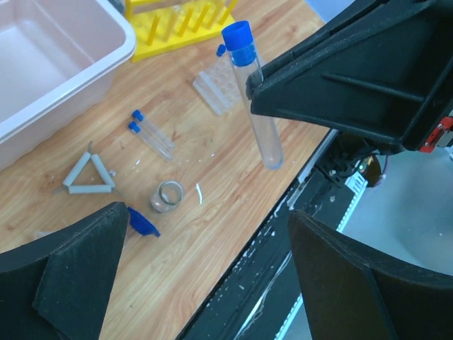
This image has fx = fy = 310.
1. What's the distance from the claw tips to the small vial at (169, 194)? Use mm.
246 millimeters.
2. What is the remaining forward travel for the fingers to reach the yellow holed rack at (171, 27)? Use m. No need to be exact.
0.42 meters.
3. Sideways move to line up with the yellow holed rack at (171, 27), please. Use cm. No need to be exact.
Left 7 centimeters.
